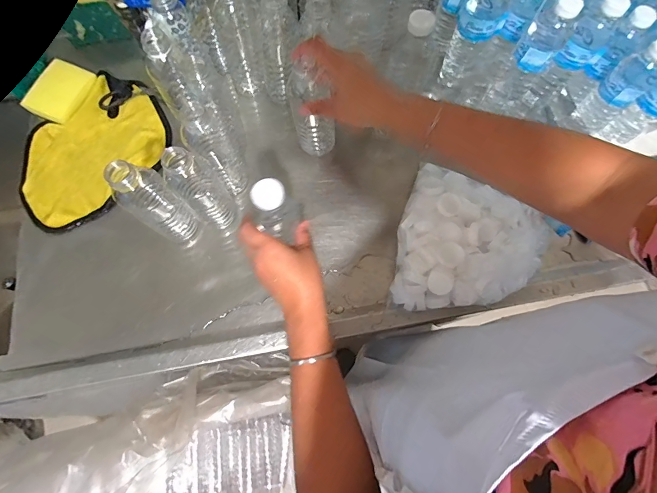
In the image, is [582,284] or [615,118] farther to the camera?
[615,118]

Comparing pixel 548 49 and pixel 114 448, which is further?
pixel 114 448

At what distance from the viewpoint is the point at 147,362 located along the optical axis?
1.535 feet

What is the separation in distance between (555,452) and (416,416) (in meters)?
0.11

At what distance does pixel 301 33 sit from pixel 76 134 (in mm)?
390

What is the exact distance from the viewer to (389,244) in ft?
1.74

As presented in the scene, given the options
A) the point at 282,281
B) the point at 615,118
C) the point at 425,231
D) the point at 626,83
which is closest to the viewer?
the point at 282,281

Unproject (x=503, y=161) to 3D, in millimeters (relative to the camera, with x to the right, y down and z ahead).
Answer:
(177, -85, 359)

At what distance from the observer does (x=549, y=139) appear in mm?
327

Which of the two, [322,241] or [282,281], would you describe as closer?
[282,281]

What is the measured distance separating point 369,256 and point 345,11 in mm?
335

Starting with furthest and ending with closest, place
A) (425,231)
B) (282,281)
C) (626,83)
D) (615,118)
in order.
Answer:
(615,118) → (626,83) → (425,231) → (282,281)

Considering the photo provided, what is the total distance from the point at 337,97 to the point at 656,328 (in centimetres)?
34.8

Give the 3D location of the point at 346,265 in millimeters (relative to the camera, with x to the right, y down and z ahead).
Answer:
(26, 28, 518)

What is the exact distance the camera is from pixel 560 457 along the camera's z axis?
18.4cm

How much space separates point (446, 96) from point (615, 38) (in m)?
0.24

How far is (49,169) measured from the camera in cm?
54.6

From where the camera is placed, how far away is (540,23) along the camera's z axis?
0.48m

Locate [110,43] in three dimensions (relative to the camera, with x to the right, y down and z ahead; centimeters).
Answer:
(-39.5, -36.8, 64.5)

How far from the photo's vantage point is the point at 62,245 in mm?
518

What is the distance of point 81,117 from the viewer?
57.3cm

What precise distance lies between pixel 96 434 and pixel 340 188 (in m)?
0.57

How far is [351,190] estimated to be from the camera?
1.855 feet
